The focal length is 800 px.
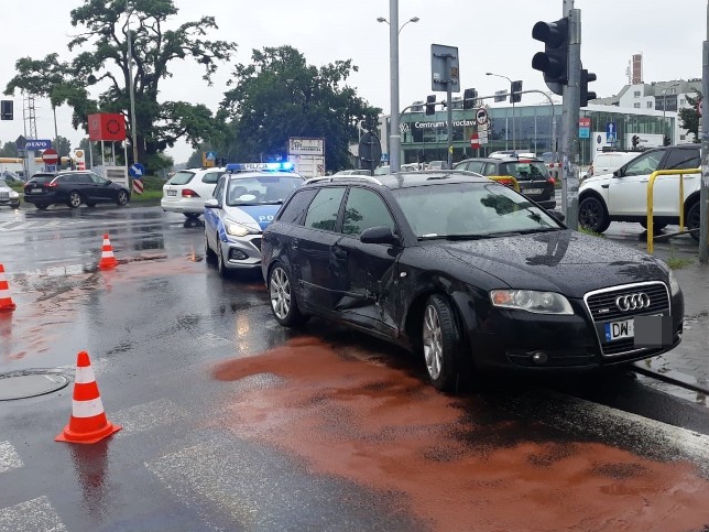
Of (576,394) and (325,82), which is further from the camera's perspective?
(325,82)

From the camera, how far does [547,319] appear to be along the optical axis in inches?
205

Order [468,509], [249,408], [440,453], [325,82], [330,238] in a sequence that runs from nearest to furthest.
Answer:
[468,509] → [440,453] → [249,408] → [330,238] → [325,82]

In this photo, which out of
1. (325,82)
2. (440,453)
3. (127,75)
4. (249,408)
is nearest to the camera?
(440,453)

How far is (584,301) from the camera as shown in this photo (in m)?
5.25

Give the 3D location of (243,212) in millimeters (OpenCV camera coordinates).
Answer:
(-1714, -839, 12533)

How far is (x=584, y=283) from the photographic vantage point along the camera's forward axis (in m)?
5.35

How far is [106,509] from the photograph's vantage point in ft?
13.8

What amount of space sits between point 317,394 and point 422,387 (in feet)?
2.58

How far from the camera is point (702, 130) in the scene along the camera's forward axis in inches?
432

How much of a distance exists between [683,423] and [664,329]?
68 cm

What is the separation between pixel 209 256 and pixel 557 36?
7.48 meters

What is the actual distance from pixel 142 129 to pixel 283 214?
46502 mm

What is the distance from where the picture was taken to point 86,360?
542 cm

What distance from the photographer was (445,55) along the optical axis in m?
18.9

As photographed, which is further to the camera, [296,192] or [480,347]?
[296,192]

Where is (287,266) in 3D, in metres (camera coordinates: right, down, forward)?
(-0.68, 0.00, 8.32)

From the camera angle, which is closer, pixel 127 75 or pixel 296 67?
pixel 127 75

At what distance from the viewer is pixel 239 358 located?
727cm

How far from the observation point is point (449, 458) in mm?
4636

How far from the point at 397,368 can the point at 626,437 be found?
2.24 m

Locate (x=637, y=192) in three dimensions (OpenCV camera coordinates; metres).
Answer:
(5.25, -1.36, 14.69)

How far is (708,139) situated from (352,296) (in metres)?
6.76
